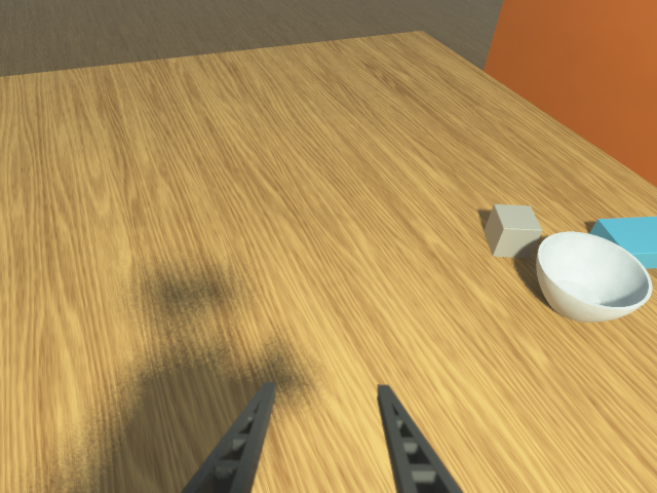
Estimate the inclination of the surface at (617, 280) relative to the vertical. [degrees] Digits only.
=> 28
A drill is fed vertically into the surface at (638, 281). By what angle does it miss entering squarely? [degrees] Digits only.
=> 74
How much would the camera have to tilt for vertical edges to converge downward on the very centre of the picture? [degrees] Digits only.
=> 47
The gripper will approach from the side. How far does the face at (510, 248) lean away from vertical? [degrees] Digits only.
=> 0
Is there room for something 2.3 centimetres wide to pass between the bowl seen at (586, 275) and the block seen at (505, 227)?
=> no
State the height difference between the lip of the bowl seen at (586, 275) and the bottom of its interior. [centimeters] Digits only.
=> 4.8
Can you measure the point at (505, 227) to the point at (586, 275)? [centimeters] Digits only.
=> 10.3
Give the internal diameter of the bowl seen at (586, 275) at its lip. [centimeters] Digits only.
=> 10.2
